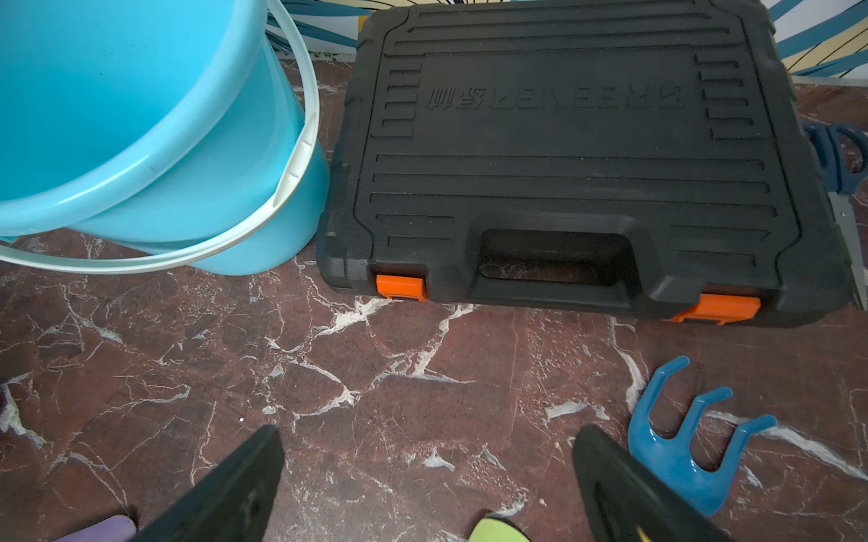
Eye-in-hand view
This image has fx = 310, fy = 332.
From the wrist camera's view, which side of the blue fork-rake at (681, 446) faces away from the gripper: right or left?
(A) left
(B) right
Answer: B
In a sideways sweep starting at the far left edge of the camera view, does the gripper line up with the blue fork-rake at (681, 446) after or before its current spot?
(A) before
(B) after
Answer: B
